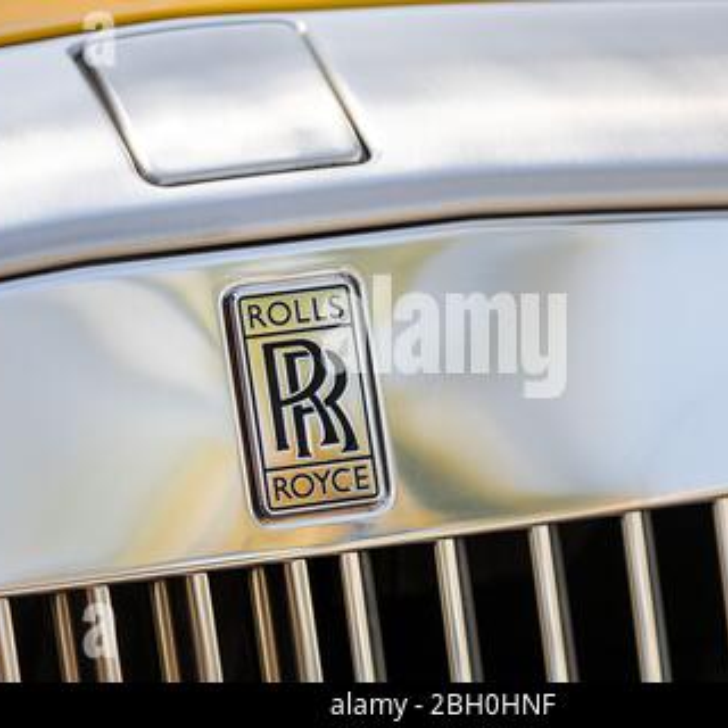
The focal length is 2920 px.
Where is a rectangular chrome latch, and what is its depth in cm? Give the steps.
Location: (221, 101)
Edges: (89, 76), (353, 128)
Size in pixels = √((353 − 89)² + (128 − 76)²) = 269 px
True size ≈ 7.0 cm
Depth = focal length × true size / size in pixels = 2920 × 7.0 / 269 = 76.0 cm
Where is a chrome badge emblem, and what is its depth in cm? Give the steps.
Location: (308, 396)
Edges: (287, 280), (324, 508)
Size in pixels = √((324 − 287)² + (508 − 280)²) = 231 px
True size ≈ 5.6 cm
Depth = focal length × true size / size in pixels = 2920 × 5.6 / 231 = 70.8 cm
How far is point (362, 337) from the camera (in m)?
0.710
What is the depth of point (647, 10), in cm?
81.8
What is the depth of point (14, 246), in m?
0.720
